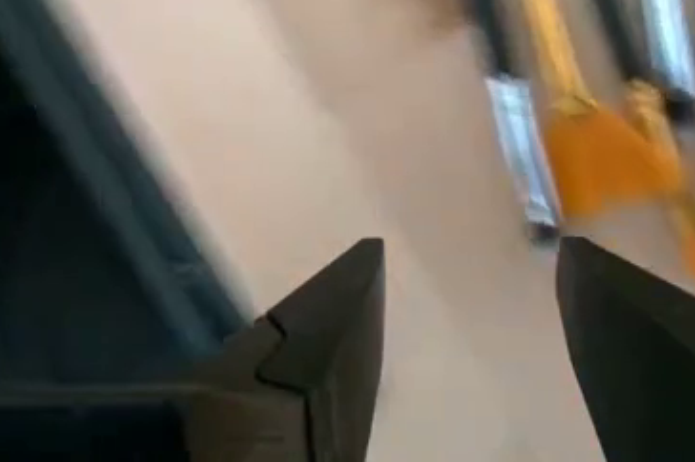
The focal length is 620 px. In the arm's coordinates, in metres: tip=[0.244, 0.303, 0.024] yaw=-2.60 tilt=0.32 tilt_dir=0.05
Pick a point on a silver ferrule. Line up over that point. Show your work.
Silver ferrule: pixel (510, 88)
Going straight down, the gripper lands at: (492, 217)
Offset right in the picture ~ 0.003 m
Offset up in the picture ~ 0.028 m
Picture right, in the arm's axes = (cos(yaw), sin(yaw)) = (cos(-2.60), sin(-2.60)) = (-0.857, -0.516)
Picture up, in the arm's axes = (-sin(yaw), cos(yaw)) = (0.516, -0.857)
Move = offset right * picture right + offset up * picture up = 0.003 * (-0.857, -0.516) + 0.028 * (0.516, -0.857) = (0.012, -0.026) m
New position = tip + move = (0.244, 0.303) + (0.012, -0.026) = (0.256, 0.277) m
Length of the move = sqrt(0.012**2 + (-0.026)**2) = 0.029 m
Lined up to begin with (within 0.02 m)? 0.029 >= 0.02, so no
